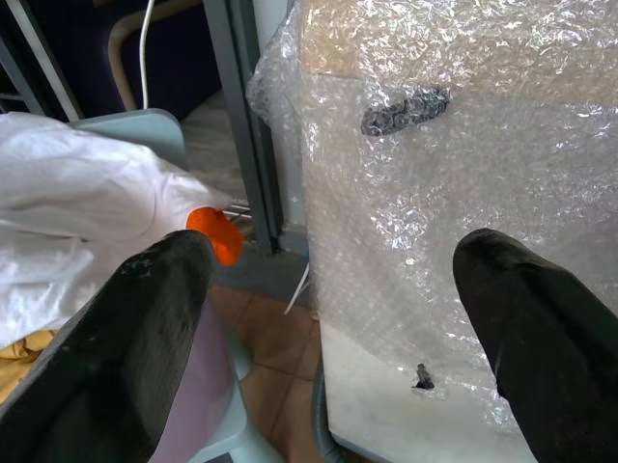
the surface at <435, 264>/the surface at <435, 95> farther from lens	The surface at <435, 264>.
viewer distance to the surface at <54, 312>	0.306 m.
lens-to-surface at <316, 78> distance	0.267 m.
the surface at <36, 35> depth estimate	1.097 m.
the surface at <197, 222> depth estimate	0.437 m.
the surface at <220, 434> observed depth	0.560 m.
